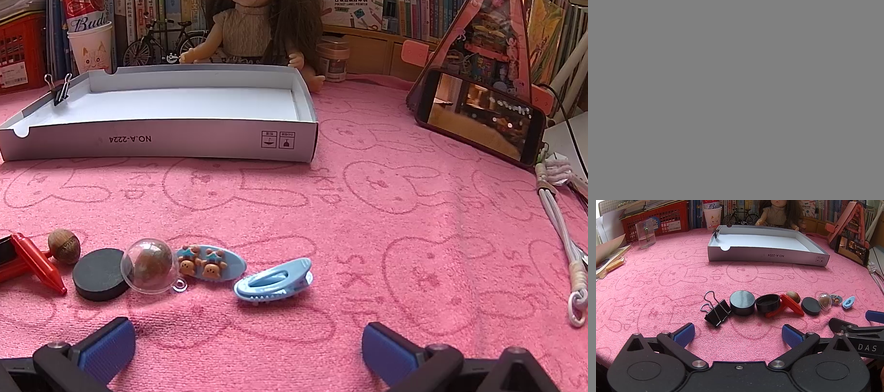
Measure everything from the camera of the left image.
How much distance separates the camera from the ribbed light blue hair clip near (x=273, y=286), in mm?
169 millimeters

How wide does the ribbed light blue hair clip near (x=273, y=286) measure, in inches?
0.6 inches

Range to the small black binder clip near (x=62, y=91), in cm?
37.0 centimeters

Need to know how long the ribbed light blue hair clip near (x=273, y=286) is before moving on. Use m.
0.037 meters

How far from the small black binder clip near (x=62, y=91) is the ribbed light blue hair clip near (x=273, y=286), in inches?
14.8 inches

